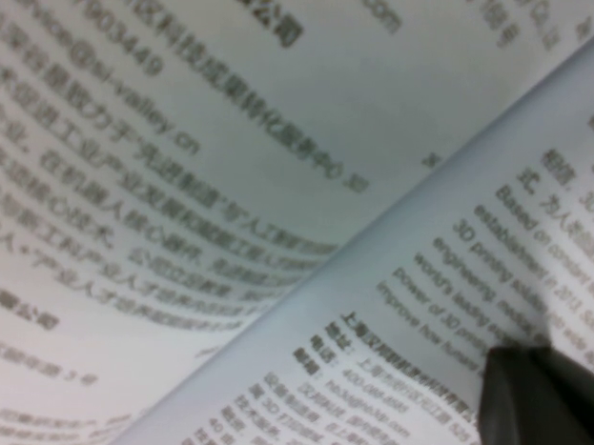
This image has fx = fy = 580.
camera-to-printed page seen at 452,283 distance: 11 cm
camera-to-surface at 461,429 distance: 12 cm
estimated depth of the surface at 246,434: 13 cm
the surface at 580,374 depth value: 10 cm
